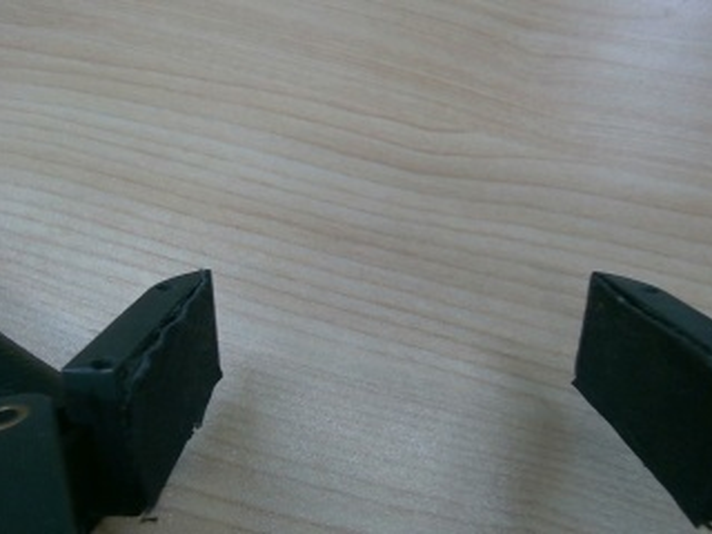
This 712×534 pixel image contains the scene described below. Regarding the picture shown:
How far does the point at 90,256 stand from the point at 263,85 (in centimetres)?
7.8

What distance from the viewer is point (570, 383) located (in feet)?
0.364

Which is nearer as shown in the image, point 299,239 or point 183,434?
point 183,434

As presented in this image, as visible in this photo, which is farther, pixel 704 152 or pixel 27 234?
pixel 704 152

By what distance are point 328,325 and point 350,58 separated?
0.332 ft

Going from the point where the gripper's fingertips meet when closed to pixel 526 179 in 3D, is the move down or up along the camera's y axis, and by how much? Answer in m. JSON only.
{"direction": "up", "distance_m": 0.034}

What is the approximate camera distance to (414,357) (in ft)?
0.372

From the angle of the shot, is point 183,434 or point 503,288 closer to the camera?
point 183,434

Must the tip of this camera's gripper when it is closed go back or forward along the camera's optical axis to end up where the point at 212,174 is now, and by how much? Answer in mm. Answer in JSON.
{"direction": "forward", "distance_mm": 28}

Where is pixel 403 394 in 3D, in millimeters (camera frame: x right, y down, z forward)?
(11, 29, 109)

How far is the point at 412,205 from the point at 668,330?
77 millimetres

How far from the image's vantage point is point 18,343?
113 millimetres

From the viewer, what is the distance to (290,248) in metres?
0.128

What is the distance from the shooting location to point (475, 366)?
113 millimetres

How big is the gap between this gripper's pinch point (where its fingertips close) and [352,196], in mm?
39

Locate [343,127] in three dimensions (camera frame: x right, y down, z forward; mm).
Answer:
(-4, -43, 151)

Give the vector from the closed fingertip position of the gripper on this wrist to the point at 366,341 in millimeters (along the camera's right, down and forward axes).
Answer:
(-6, 9, 3)

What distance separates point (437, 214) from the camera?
0.135 meters

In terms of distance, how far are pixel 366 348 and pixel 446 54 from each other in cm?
11.5

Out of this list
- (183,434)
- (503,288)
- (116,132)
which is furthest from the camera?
(116,132)

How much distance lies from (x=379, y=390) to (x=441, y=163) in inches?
2.82

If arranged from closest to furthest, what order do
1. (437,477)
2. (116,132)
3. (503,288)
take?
(437,477), (503,288), (116,132)

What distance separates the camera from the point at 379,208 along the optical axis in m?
0.136

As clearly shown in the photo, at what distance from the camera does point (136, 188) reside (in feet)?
0.450

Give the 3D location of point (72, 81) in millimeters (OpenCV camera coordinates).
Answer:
(-95, -62, 160)

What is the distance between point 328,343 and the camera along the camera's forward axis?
11.5 centimetres

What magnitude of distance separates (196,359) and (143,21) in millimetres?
151
